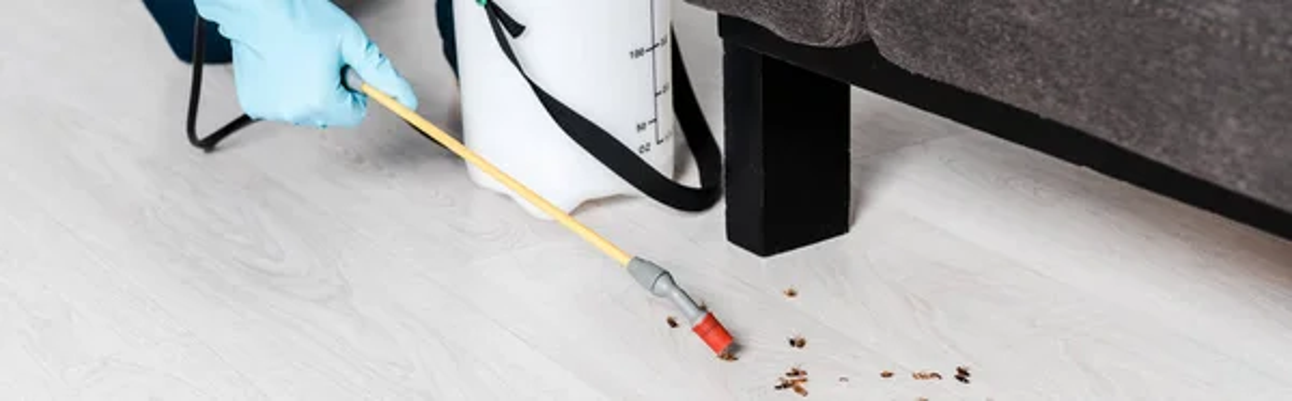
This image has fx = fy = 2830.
> What would the black sofa leg located at column 782, row 154 measure tip to tip?
around 0.16 meters
> Say how far the yellow spray wand located at column 612, row 251 is from the black sofa leg located at column 782, row 154.
around 0.17 meters
